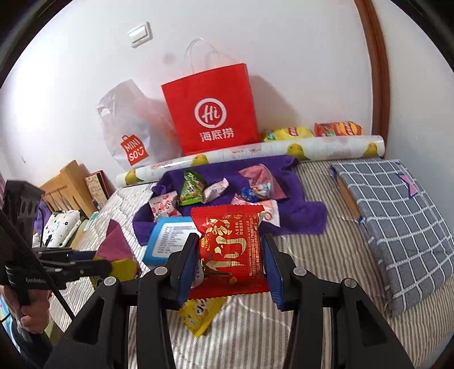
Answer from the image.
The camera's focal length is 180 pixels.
[request] Give the depth of point x=207, y=67 relative to the camera.
(A) 451 millimetres (B) 181 millimetres (C) 115 millimetres (D) 286 millimetres
[reply] (A)
[request] please estimate depth for point x=259, y=283
(A) 51 millimetres (B) 173 millimetres (C) 319 millimetres (D) 94 millimetres
[reply] (D)
[request] How far is point x=344, y=262 from me, looking through this camera?
(A) 102 millimetres (B) 206 millimetres
[reply] (B)
[request] For point x=180, y=305 and point x=277, y=330, which is farther from the camera?
(A) point x=180, y=305 (B) point x=277, y=330
[reply] (B)
[request] Say the depth of point x=112, y=214.
(A) 191 millimetres (B) 663 millimetres (C) 438 millimetres (D) 289 millimetres
[reply] (C)
[request] Tell me the distance between point x=259, y=283 and point x=112, y=214.
(A) 232 millimetres (B) 508 millimetres
[reply] (B)
[request] i need the depth for point x=113, y=132
(A) 954 millimetres (B) 436 millimetres (C) 200 millimetres
[reply] (B)
